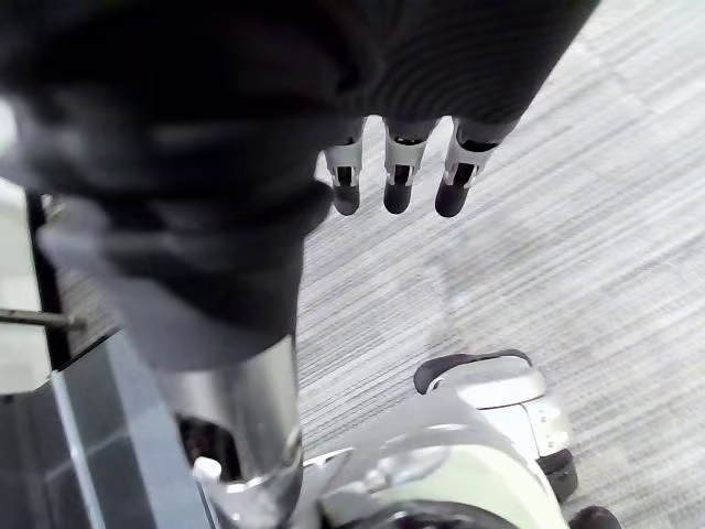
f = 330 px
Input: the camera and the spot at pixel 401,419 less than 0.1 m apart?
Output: No
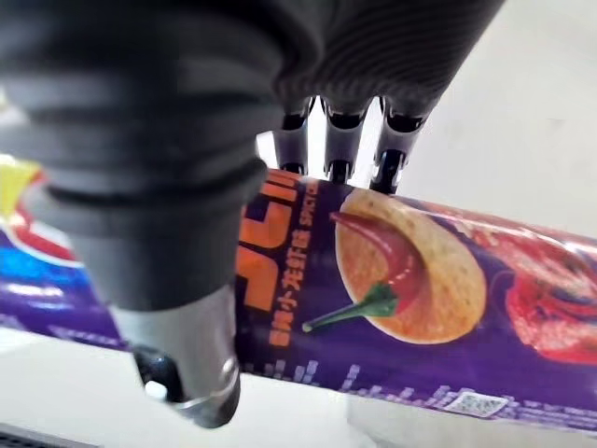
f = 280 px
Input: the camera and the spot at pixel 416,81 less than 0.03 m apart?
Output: No
